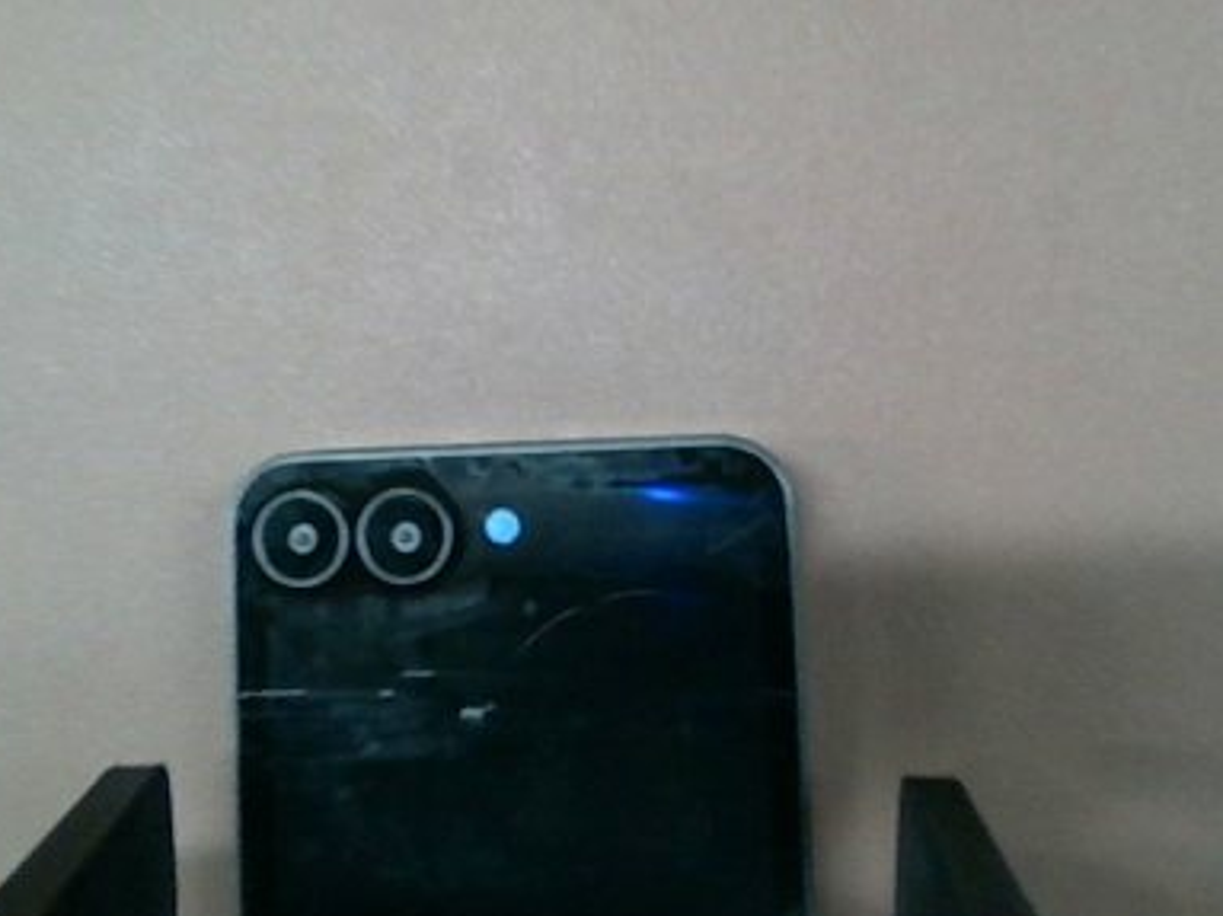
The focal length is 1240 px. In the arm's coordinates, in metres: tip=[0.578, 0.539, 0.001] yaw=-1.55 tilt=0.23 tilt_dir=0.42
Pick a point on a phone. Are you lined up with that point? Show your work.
Phone: pixel (525, 786)
Where the gripper would land: (546, 805)
Offset right in the image ≈ -0.001 m
Offset up in the image ≈ 0.006 m
Image right, in the arm's axes = (cos(yaw), sin(yaw)) = (cos(-1.55), sin(-1.55)) = (0.021, -1.000)
Image up, in the arm's axes = (-sin(yaw), cos(yaw)) = (1.000, 0.021)
Move = offset right * image right + offset up * image up = -0.001 * (0.021, -1.000) + 0.006 * (1.000, 0.021) = (0.006, 0.001) m
Goal = tip + move = (0.578, 0.539) + (0.006, 0.001) = (0.584, 0.540) m
Length of the move = sqrt(0.006^2 + 0.001^2) = 0.006 m
Lined up (within 0.02 m)? 0.006 < 0.02, so yes
